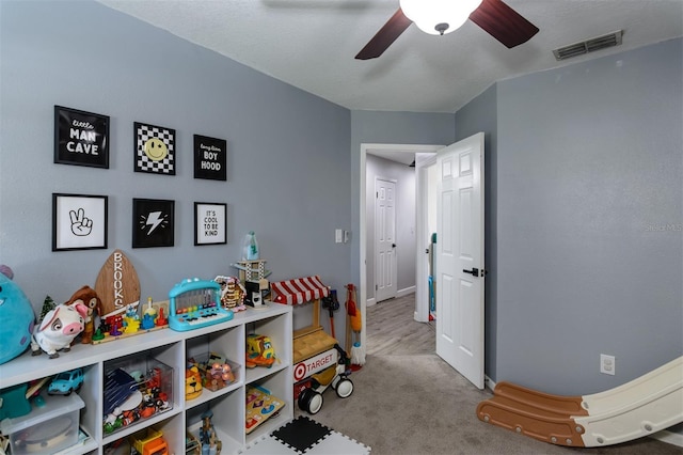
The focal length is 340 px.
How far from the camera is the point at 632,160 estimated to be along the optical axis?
2.22m

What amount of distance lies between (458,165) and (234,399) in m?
2.51

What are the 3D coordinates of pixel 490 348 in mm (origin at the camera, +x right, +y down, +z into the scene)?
(1230, 1001, 2830)

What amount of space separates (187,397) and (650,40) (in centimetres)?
341

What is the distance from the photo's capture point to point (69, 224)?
166cm

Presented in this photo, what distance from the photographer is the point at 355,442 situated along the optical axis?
2.09 meters

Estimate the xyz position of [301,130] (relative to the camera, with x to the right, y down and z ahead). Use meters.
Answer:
(-0.33, -0.81, 2.86)

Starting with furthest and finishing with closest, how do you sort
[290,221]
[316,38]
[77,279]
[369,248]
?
[369,248] → [290,221] → [316,38] → [77,279]

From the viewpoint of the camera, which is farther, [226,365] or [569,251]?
[569,251]

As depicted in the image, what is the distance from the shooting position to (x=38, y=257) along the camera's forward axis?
1585 millimetres

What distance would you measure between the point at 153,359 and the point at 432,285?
3619 mm

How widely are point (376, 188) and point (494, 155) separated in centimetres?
295

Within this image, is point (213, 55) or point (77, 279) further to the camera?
point (213, 55)

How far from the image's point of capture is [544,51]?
2.24m

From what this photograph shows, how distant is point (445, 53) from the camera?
2.27m

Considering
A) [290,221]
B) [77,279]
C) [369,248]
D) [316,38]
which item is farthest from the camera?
[369,248]

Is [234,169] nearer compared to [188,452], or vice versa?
[188,452]

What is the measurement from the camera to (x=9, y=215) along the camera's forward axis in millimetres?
1505

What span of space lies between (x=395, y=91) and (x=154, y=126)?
73.5 inches

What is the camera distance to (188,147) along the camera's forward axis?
2123 mm

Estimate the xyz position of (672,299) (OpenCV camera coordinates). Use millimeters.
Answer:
(2029, 441, 2098)

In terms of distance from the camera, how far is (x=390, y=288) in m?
5.97

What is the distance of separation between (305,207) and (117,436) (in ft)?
6.21
